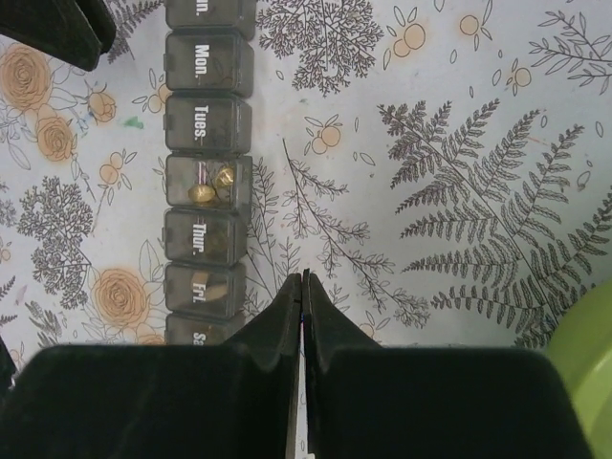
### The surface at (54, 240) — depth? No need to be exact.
9 in

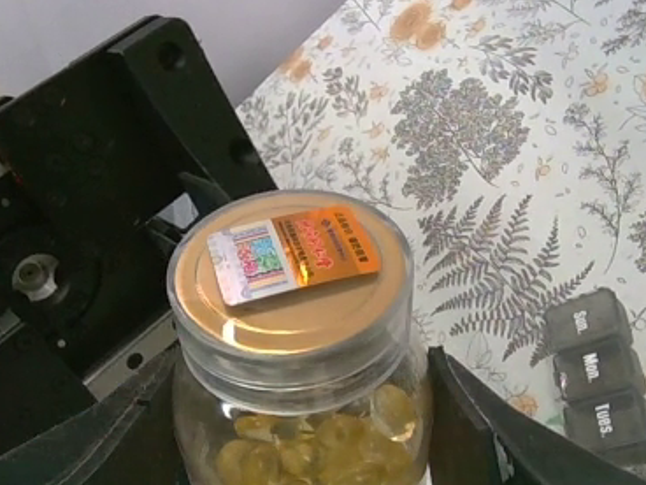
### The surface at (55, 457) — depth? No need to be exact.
3 in

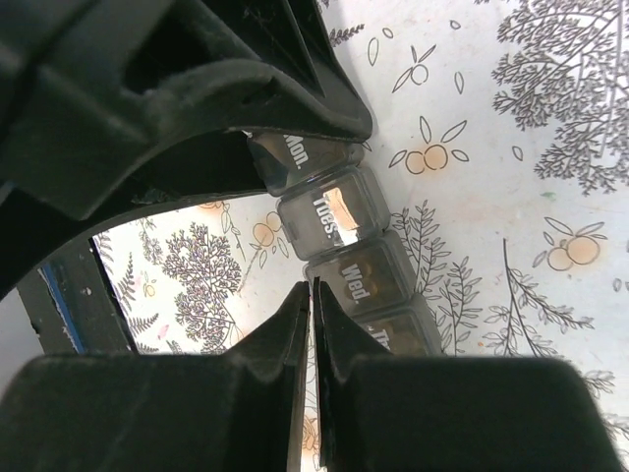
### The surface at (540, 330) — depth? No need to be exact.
6 in

